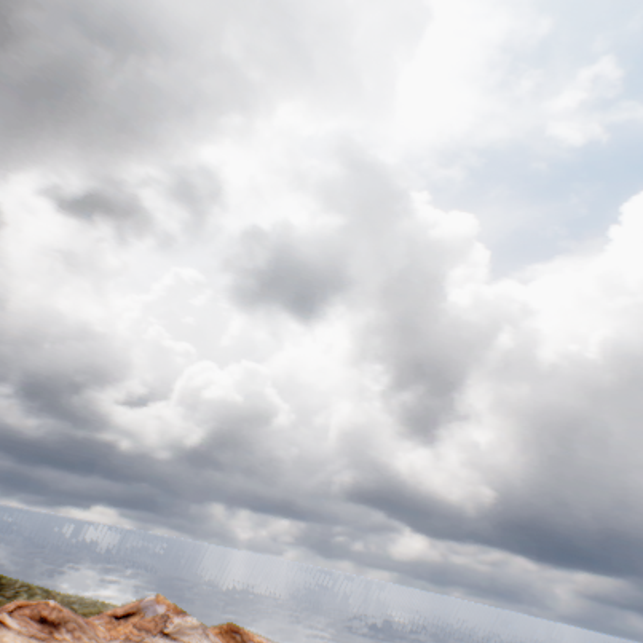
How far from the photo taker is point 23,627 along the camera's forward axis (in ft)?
51.6

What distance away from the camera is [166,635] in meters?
20.6

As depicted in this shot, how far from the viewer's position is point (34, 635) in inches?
612

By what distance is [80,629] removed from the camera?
17638 millimetres

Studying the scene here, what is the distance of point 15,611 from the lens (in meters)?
17.3

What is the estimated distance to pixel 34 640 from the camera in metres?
15.1

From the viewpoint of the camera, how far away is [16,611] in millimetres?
16574
